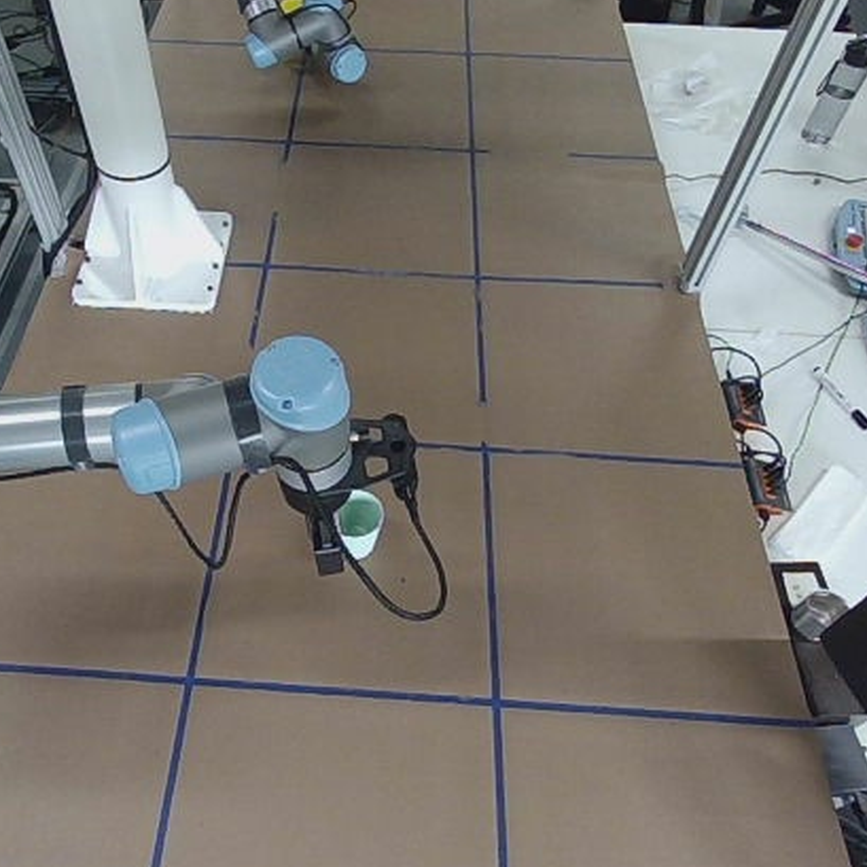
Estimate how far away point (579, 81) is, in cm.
186.7
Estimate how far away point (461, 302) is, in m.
1.434
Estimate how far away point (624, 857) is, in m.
0.906
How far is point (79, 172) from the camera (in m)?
1.335
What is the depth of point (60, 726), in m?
0.988
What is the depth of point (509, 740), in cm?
97.7
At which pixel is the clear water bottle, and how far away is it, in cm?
(840, 85), 181.8 cm
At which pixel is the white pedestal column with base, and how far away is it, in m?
(151, 246), 1.383 m
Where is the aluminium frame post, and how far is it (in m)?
(827, 3), 1.016 m
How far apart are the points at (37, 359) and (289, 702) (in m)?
0.747
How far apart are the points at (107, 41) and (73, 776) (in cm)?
97.9
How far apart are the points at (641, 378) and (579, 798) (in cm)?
70.3
